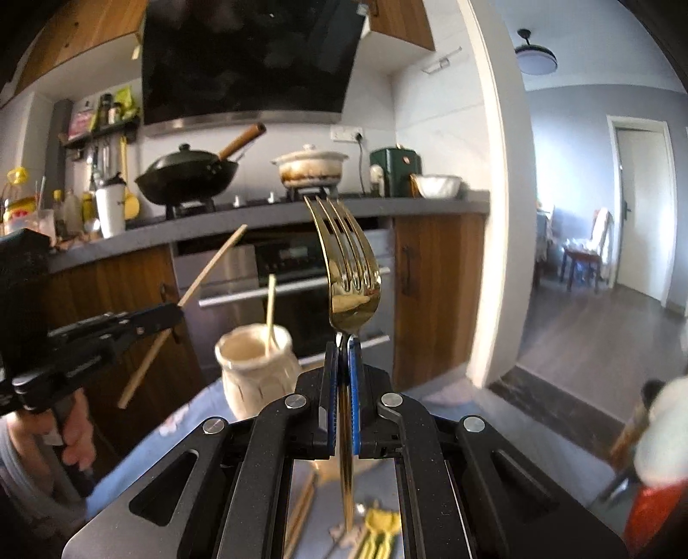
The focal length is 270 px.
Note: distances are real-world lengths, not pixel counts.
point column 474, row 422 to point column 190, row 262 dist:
62.2 cm
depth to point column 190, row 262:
53.7 cm
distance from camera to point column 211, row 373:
61.8 cm
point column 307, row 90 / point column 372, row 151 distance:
43.2 cm
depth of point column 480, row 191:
87.8 cm
